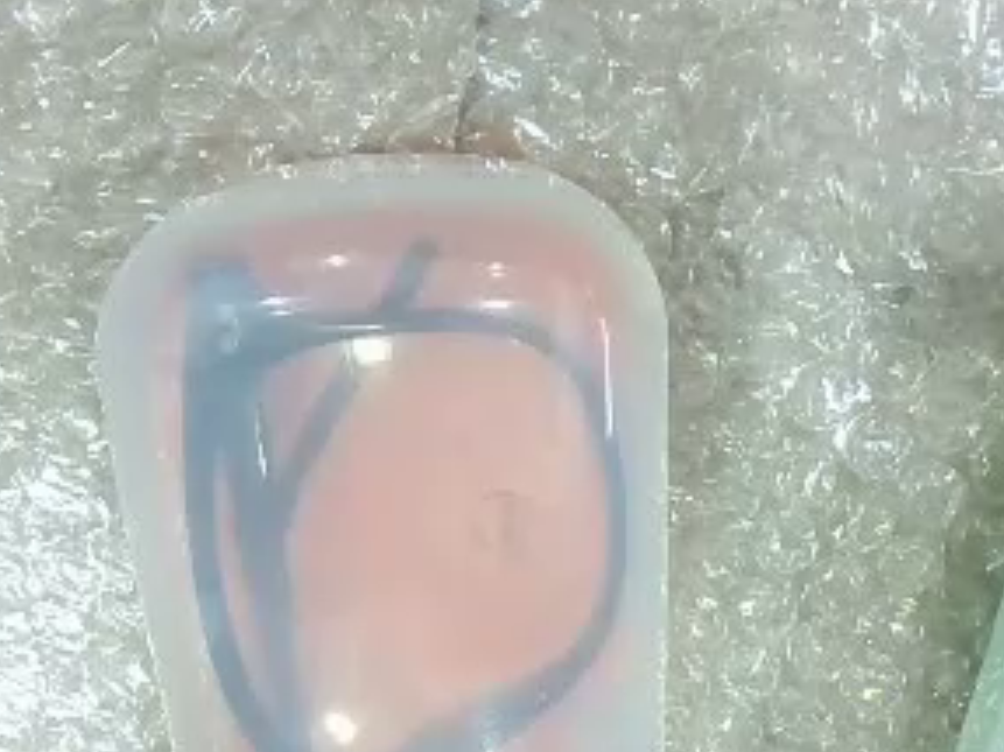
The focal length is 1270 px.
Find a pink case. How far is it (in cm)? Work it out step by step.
Pixel: (414, 669)
Edge pixels: (166, 696), (662, 696)
Size in pixels = 662 - 166 = 496 px
Physical size ≈ 6.9 cm
Distance from the camera = focal length * physical size / size in pixels = 1270 * 6.9 / 496 = 17.7 cm
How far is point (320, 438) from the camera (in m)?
0.15
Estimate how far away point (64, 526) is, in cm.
16.7
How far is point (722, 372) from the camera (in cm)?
15.8
